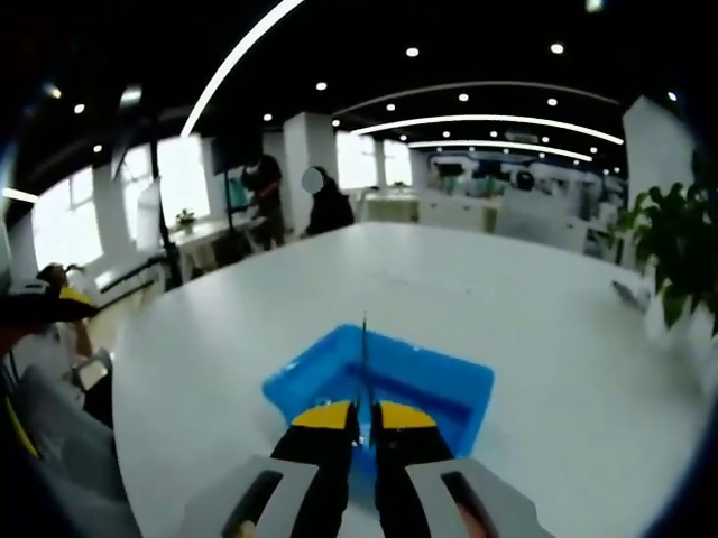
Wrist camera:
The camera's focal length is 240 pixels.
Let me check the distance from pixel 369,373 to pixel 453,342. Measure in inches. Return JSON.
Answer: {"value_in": 5.0}
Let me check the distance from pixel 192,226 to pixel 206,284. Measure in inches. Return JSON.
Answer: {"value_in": 109.2}
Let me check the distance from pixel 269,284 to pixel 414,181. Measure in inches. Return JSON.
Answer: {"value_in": 237.8}
